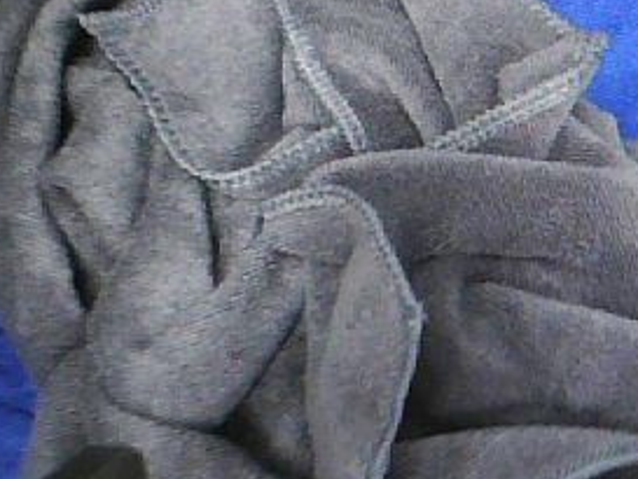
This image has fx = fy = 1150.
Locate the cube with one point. Not found.
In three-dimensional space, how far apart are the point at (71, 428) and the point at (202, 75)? 102 mm.
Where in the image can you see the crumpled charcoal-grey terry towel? (440, 253)
